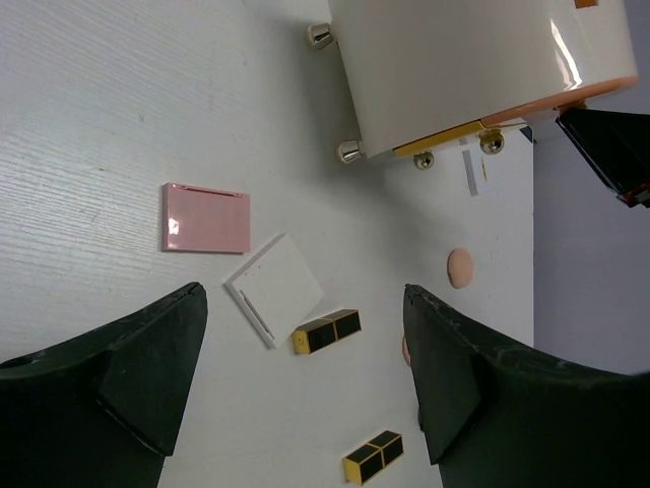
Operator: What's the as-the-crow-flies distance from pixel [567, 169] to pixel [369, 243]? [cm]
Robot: 64.3 cm
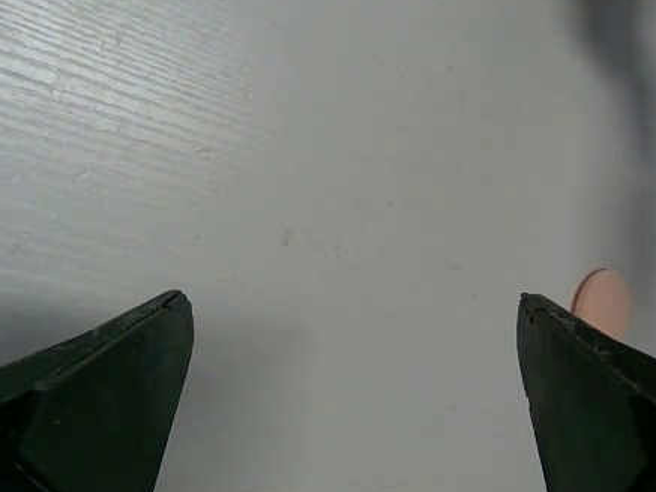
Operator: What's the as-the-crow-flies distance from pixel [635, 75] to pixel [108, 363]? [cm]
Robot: 40.2 cm
